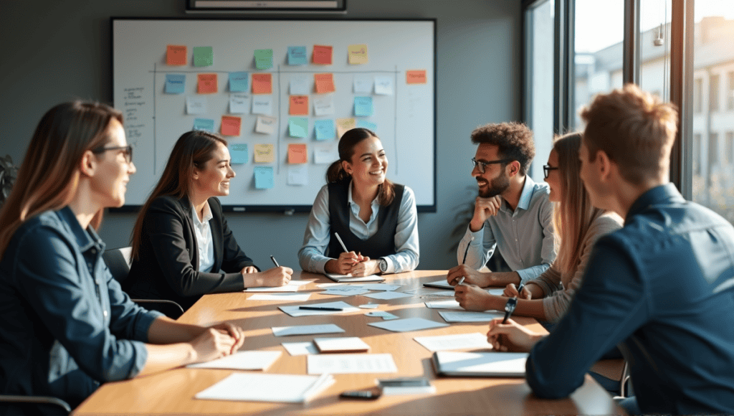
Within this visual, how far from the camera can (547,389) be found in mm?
1095

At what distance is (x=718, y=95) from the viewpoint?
7.61 ft

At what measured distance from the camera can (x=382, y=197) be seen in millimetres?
3066

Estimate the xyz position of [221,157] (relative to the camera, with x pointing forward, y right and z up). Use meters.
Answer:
(2.67, -0.63, 0.22)

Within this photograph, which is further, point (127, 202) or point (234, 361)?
point (127, 202)

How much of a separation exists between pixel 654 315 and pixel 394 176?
11.4 ft

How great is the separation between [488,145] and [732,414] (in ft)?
6.27

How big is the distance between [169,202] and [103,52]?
254cm

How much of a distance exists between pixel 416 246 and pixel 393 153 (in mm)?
1593

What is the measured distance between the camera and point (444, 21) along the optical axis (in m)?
4.48

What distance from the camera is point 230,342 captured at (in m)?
1.43

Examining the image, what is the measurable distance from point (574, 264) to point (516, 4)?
311 cm

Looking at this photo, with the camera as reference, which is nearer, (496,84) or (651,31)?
(651,31)

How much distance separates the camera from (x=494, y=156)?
2859 millimetres

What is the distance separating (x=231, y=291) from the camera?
2354 mm

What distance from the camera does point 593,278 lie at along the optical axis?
3.42 feet

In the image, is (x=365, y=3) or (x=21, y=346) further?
(x=365, y=3)

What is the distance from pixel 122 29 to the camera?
436 centimetres

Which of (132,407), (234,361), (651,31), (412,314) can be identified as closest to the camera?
(132,407)

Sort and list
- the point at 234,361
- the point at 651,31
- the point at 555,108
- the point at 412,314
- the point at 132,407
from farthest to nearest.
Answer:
the point at 555,108, the point at 651,31, the point at 412,314, the point at 234,361, the point at 132,407

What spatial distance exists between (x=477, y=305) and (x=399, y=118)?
107 inches

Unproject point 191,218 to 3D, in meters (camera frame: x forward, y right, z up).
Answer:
(2.56, -0.74, -0.04)

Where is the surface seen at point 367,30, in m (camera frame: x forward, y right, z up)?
(4.41, 0.00, 1.28)
